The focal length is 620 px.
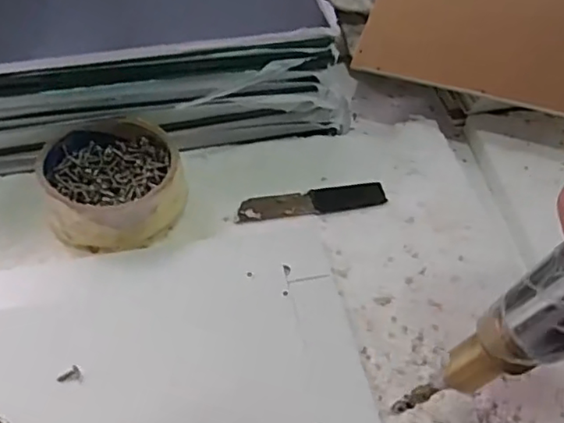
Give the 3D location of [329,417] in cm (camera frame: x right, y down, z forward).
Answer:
(2.4, 10.5, 31.2)

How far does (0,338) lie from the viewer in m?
0.33

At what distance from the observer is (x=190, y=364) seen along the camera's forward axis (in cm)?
32.7

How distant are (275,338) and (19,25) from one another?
1.093ft

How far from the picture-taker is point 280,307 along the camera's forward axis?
35.3cm

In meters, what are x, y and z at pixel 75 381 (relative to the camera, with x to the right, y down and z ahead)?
(-0.105, 0.086, 0.319)

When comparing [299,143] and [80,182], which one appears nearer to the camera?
[80,182]

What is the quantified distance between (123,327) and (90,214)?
7.0 centimetres

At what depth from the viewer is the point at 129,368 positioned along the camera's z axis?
323mm

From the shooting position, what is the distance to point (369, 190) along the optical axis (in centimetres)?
42.8

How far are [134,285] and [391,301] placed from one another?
0.15 metres

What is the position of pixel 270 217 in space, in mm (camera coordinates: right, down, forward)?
(-8, 4, 409)

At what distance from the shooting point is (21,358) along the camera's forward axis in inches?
12.78

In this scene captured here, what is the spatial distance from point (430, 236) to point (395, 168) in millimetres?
63

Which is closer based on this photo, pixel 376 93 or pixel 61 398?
pixel 61 398

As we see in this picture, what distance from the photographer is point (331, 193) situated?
0.42 meters

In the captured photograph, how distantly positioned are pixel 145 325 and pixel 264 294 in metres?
0.07

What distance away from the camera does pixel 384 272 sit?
38.7 cm

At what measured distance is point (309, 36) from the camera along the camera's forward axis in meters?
0.41

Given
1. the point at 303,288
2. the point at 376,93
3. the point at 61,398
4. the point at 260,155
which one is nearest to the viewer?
the point at 61,398

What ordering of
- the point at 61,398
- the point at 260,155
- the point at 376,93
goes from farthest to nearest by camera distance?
the point at 376,93 → the point at 260,155 → the point at 61,398

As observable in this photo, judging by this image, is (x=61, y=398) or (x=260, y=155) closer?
(x=61, y=398)

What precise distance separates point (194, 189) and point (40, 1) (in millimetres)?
214
